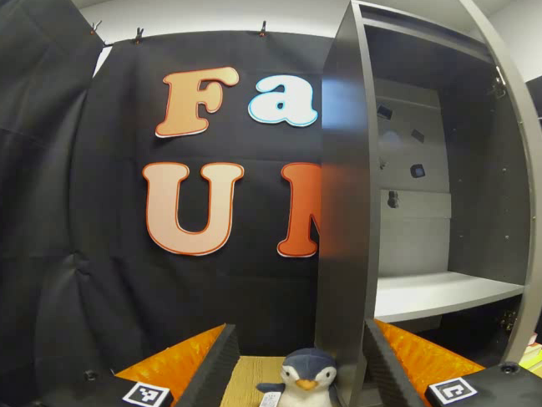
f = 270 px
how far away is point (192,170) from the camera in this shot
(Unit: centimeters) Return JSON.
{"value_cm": 80.6}
